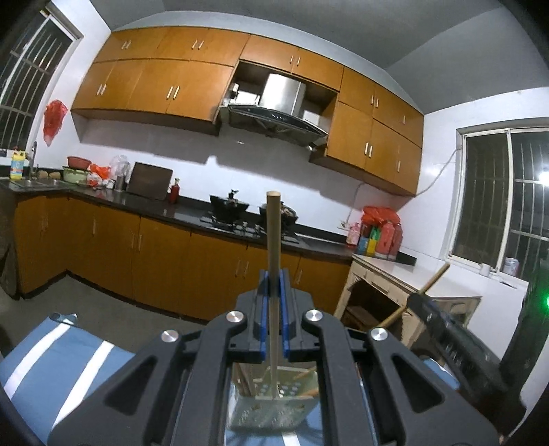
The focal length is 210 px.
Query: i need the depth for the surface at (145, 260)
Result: 123.6cm.
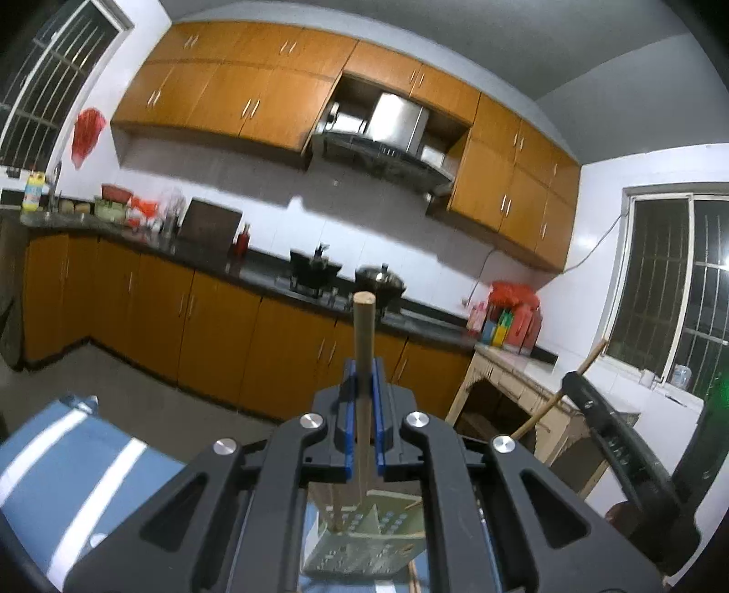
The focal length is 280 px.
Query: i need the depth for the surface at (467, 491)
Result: 5.0cm.
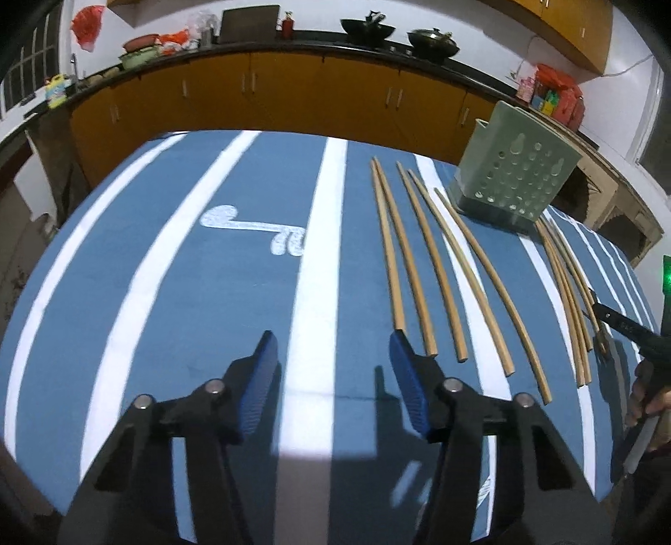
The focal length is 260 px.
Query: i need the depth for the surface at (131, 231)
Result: 18.3cm.
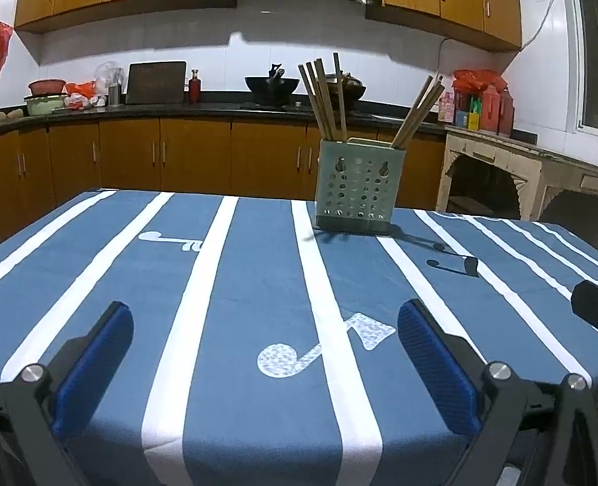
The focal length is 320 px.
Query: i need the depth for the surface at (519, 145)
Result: 96.5cm.
